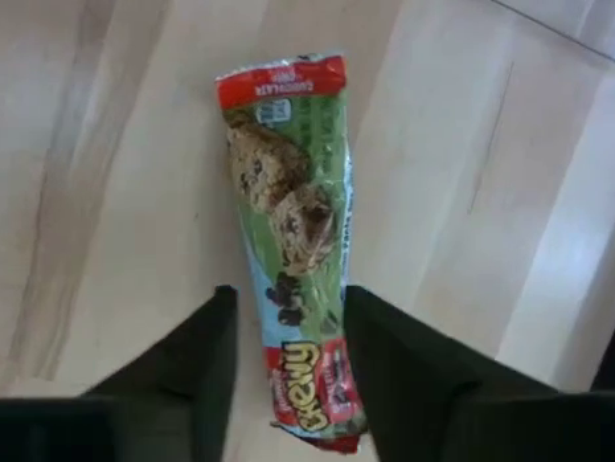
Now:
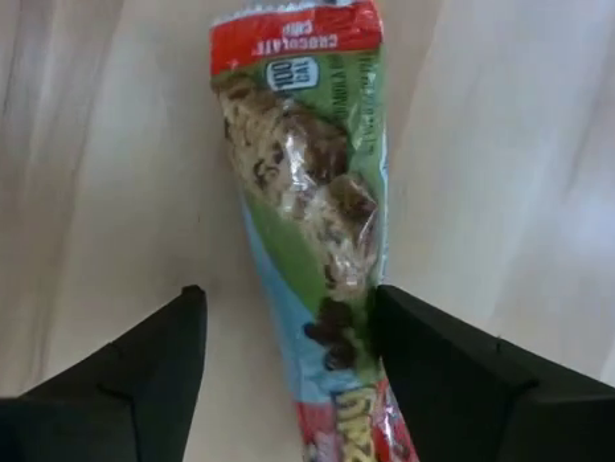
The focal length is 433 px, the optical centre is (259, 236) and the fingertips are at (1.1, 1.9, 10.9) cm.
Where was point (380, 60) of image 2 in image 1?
[338, 102]
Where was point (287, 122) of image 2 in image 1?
[267, 145]
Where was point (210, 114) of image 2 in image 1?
[214, 137]
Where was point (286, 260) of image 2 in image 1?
[258, 244]
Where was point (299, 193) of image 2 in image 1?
[271, 196]
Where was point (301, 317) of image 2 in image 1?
[266, 286]
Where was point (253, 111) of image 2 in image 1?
[245, 137]
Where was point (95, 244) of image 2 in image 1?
[115, 231]
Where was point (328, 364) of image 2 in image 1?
[281, 320]
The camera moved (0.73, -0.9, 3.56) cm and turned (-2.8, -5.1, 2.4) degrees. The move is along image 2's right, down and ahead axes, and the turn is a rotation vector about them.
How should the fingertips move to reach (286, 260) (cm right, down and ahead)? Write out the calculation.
Same point in image 1: (258, 244)
Lens distortion: small
Corrected for the turn = (258, 244) rotated by (2.8, 5.1, -2.4) degrees = (297, 222)
Disparity in y = 222 - 260 = -38 px
Pixels from centre = 222 - 236 = -14 px
Depth = (focal length × move down - pixels from centre × move ahead) / disparity = (433 × (-0.9) - (-14) × 3.56) / (-38) = (-389.7 - (-49.84)) / (-38) = -339.86 / (-38) = 8.9 cm
Right of the camera = (x - centre x) × depth / focal length = (286 - 259) × 8.9 / 433 = 0.6 cm
Down from the camera = (y - centre y) × depth / focal length = (260 - 236) × 8.9 / 433 = 0.5 cm
Offset = (right, down, depth) - fingertips = (0.6, 0.5, 8.9) - (1.1, 1.9, 10.9) = (-0.5, -1.4, -2.0) cm
Would the fingertips close on that exact spot? no
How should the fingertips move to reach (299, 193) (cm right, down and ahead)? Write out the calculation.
Same point in image 1: (271, 196)
Lens distortion: small
Corrected for the turn = (271, 196) rotated by (2.8, 5.1, -2.4) degrees = (308, 173)
Disparity in y = 173 - 193 = -20 px
Pixels from centre = 173 - 236 = -63 px
Depth = (focal length × move down - pixels from centre × move ahead) / disparity = (433 × (-0.9) - (-63) × 3.56) / (-20) = (-389.7 - (-224.28)) / (-20) = -165.42 / (-20) = 8.3 cm
Right of the camera = (x - centre x) × depth / focal length = (299 - 259) × 8.3 / 433 = 0.8 cm
Down from the camera = (y - centre y) × depth / focal length = (193 - 236) × 8.3 / 433 = -0.8 cm
Offset = (right, down, depth) - fingertips = (0.8, -0.8, 8.3) - (1.1, 1.9, 10.9) = (-0.3, -2.7, -2.6) cm
Would the fingertips close on that exact spot? no
